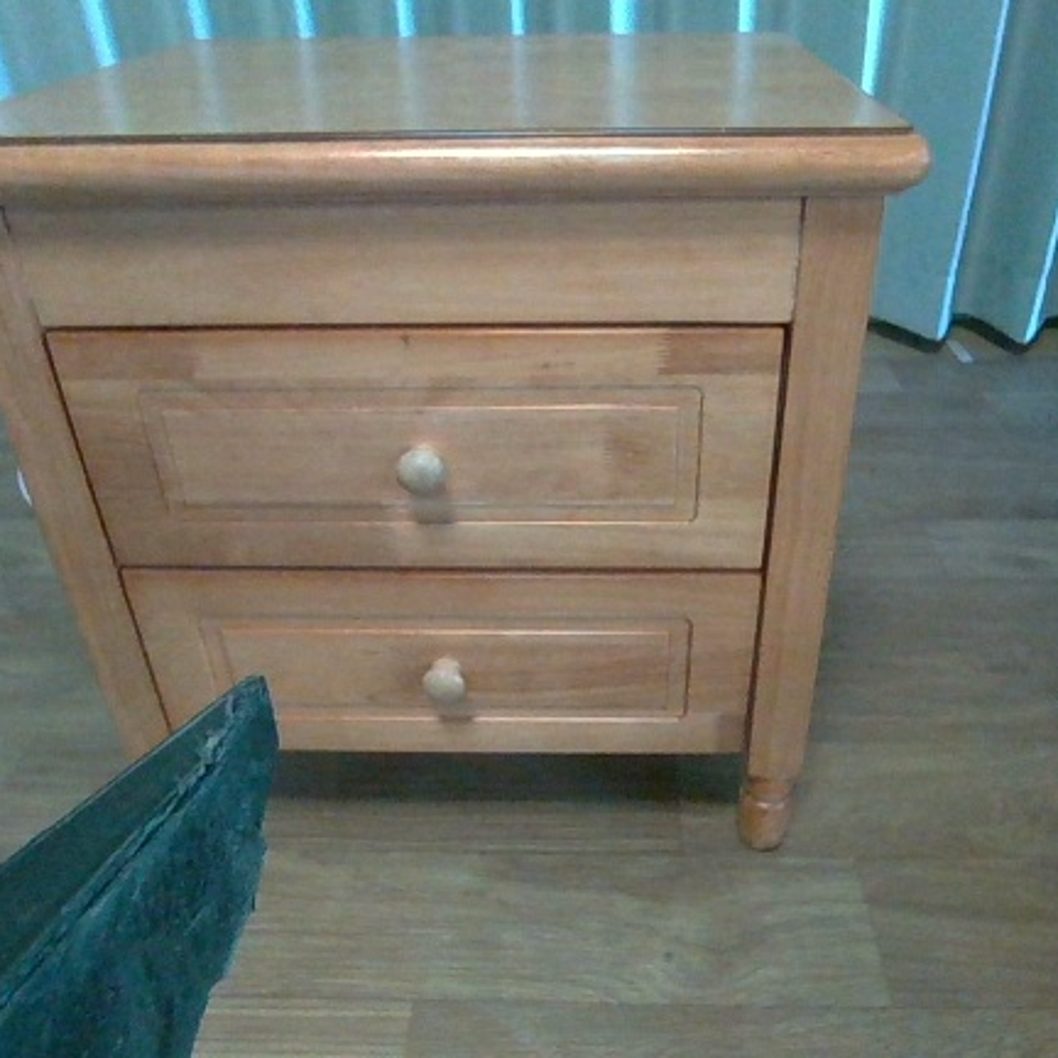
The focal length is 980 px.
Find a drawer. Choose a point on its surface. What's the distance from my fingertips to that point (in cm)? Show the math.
Where the fingertips would meet: pixel (654, 700), depth ≈ 10.0 cm
Drawer: pixel (361, 446), depth ≈ 50.7 cm
Forward = object depth − fingertip depth = 50.7 − 10.0 = 40.7 cm
Right of the fingertips ≈ -12.1 cm
Down from the fingertips ≈ -4.1 cm
Total distance = √(forward² + right² + down²) = √(40.7² + (-12.1)² + (-4.1)²) = 42.7 cm
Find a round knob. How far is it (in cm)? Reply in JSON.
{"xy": [420, 468], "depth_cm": 49.9}
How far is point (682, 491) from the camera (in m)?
0.516
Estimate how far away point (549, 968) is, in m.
0.611
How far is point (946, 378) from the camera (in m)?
1.361
